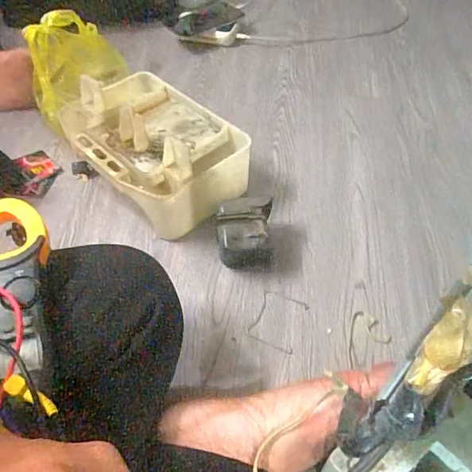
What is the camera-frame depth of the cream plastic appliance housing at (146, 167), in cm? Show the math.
Opposite edges: (85, 76), (214, 210)
Real size across the line of sight ≈ 25.9 cm
Size in the image = √((214 − 85)² + (210 − 76)²) = 186 px
Focal length ≈ 450 px
Distance = focal length × real size / size in the image = 450 × 25.9 / 186 = 62.7 cm
